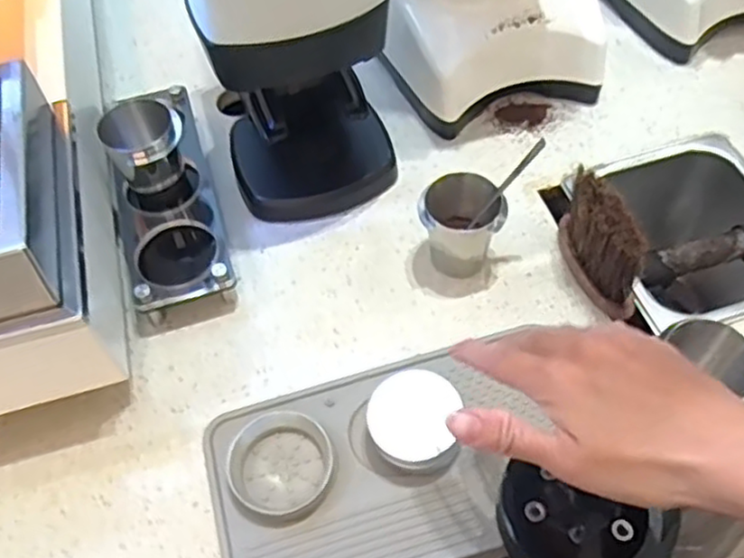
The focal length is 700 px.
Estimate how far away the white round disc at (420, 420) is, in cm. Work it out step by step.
Opposite edges: (414, 368), (414, 471)
Physical size across the view ~ 6.9 cm
Apparent size = 471 - 368 = 103 px
Depth = focal length * physical size / apparent size = 700 * 6.9 / 103 = 46.9 cm
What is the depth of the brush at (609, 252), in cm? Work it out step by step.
Opposite edges: (578, 166), (623, 320)
Physical size across the view ~ 11.9 cm
Apparent size = sqrt((623 - 578)**2 + (320 - 166)**2) = 160 px
Depth = focal length * physical size / apparent size = 700 * 11.9 / 160 = 52.1 cm
